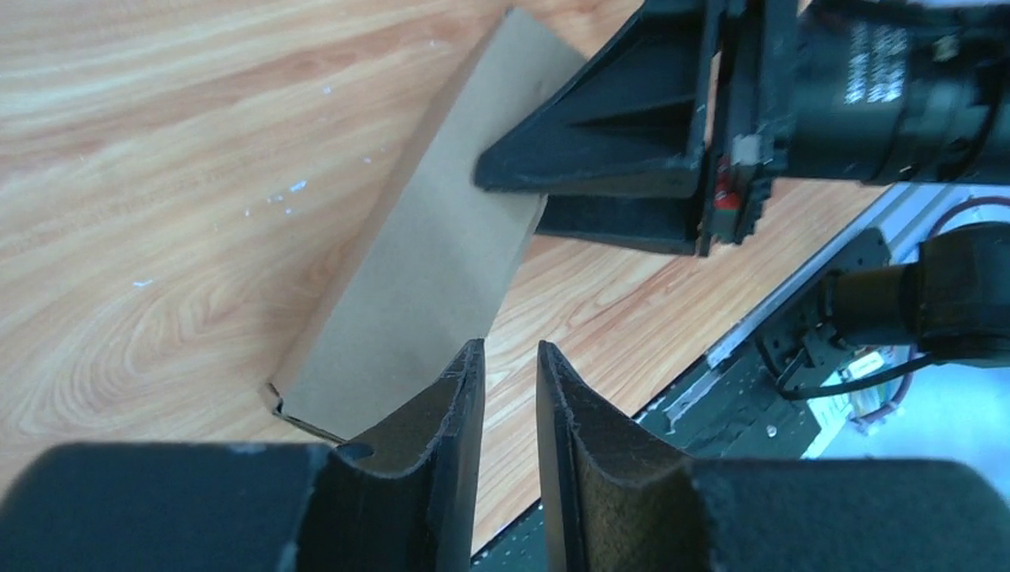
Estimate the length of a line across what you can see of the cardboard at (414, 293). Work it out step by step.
True span ≈ 17.7 cm
Opposite edges: (333, 437), (560, 40)
Span in pixels = √((560 - 333)² + (437 - 40)²) = 457 px
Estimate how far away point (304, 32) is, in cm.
26.1
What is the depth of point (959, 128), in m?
0.155
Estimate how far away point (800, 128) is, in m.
0.168
